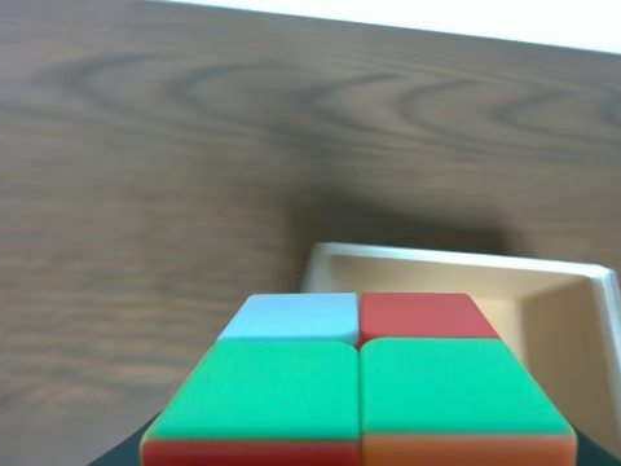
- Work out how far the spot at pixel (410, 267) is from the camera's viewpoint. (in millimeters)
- I'd say 244 millimeters.
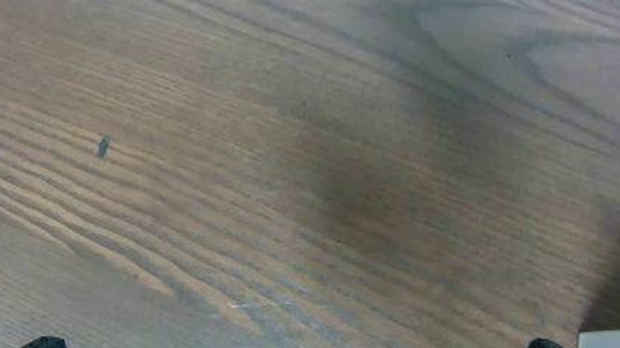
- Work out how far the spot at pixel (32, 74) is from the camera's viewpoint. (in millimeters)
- I'd say 347 millimeters.
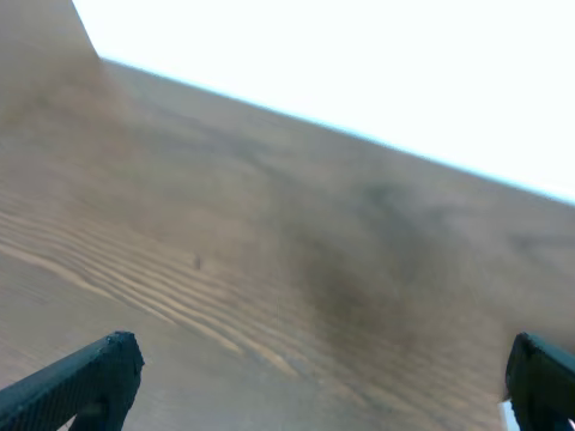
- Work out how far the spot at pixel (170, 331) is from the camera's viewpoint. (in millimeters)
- I'd say 417 millimeters.
